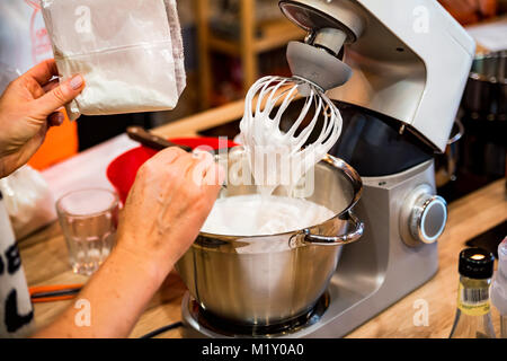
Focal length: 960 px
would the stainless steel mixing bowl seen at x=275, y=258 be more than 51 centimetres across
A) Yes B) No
B) No
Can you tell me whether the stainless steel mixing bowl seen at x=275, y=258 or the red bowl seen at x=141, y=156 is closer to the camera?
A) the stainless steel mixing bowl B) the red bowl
A) the stainless steel mixing bowl
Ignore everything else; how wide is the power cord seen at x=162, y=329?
0.8 centimetres.
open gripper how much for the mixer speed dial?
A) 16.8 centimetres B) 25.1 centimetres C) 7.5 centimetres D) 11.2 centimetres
C) 7.5 centimetres
